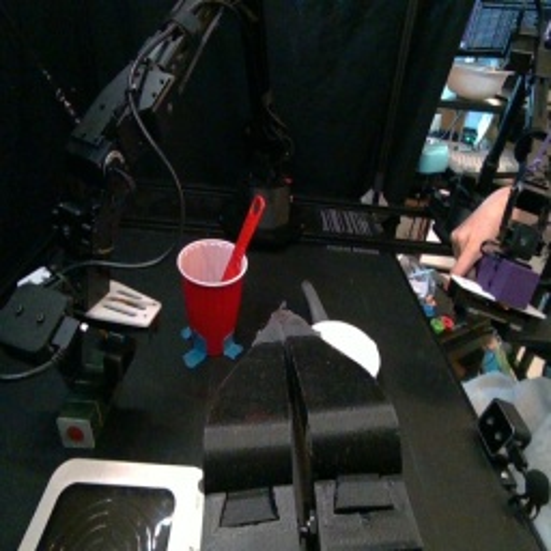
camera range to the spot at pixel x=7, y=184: 59.6 cm
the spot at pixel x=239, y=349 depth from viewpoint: 54.7 cm
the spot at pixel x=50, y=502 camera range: 34.5 cm
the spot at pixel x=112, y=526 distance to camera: 34.1 cm
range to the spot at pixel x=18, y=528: 34.9 cm
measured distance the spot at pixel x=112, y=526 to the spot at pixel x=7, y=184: 51.3 cm
